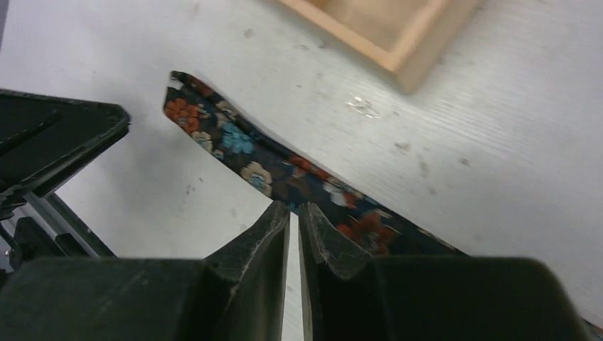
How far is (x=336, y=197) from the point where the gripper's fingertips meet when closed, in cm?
4.1

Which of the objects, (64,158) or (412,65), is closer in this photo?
(412,65)

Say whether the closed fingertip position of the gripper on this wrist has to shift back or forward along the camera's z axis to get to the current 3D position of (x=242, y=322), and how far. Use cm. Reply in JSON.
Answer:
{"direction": "back", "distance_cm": 9.4}

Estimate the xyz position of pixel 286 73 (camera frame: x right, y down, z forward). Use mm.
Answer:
(-8, -66, 210)

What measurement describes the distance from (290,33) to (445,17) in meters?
0.11

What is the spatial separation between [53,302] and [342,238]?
0.08 meters

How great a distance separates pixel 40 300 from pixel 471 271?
0.04 meters

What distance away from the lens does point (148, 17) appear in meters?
0.27

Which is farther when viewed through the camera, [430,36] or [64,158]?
[64,158]

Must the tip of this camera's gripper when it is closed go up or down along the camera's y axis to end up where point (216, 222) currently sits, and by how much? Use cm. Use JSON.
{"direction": "down", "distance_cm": 2.3}

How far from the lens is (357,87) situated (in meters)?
0.19

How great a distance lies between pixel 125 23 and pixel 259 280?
30.8 cm

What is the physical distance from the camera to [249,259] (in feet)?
0.26

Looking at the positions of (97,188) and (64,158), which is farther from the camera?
(97,188)

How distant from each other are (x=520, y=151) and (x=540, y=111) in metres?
0.02

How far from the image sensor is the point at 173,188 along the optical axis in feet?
0.86

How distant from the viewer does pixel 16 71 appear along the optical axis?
37.5 centimetres

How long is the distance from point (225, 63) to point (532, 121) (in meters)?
0.20

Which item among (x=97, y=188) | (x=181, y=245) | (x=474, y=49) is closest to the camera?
(x=474, y=49)

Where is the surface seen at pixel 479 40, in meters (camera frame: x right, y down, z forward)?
(0.094, -0.067, 0.159)

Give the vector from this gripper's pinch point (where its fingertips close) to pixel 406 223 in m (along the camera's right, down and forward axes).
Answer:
(0.063, 0.012, 0.023)

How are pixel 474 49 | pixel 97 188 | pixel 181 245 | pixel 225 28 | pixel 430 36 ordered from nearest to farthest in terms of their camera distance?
pixel 430 36
pixel 474 49
pixel 225 28
pixel 181 245
pixel 97 188

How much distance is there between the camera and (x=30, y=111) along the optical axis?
171mm

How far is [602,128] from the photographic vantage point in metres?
0.14

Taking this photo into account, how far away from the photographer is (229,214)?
23.6 cm

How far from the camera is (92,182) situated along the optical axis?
0.31 m

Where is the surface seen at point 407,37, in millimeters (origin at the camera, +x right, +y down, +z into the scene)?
(44, -54, 124)
